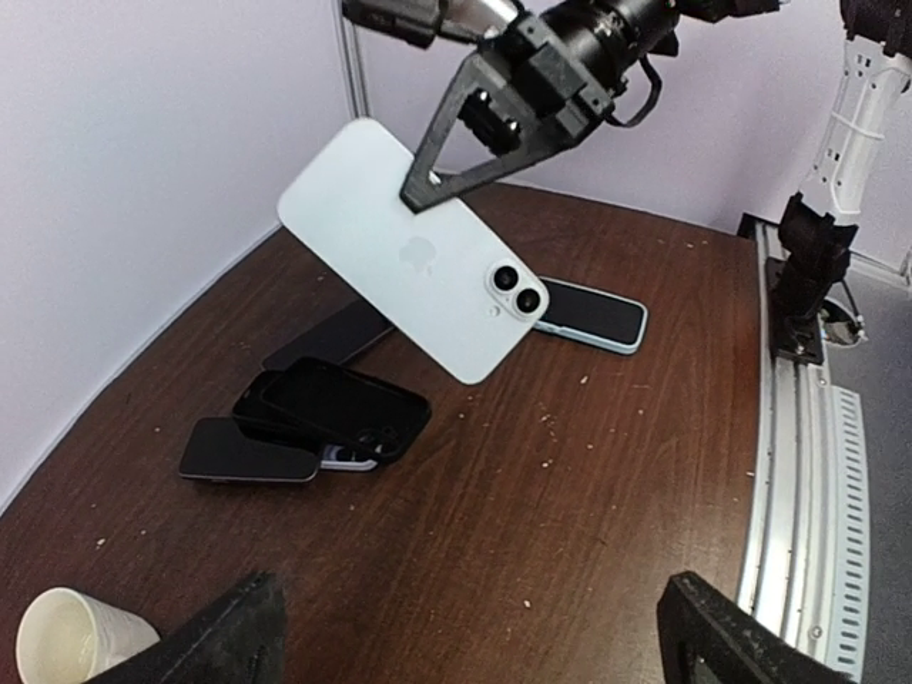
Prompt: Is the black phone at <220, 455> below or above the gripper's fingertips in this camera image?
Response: above

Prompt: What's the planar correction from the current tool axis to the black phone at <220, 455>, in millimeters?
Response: 232 to the left, 157 down

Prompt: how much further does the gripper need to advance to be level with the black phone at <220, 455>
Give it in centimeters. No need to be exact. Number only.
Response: 26

